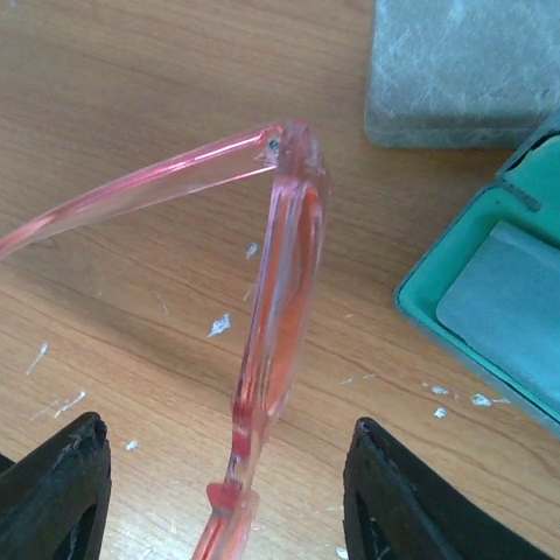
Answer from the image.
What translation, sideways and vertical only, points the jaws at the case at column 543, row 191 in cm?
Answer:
11.3 centimeters to the right, 2.5 centimeters up.
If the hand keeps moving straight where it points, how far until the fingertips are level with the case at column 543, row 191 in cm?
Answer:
9.1 centimeters.
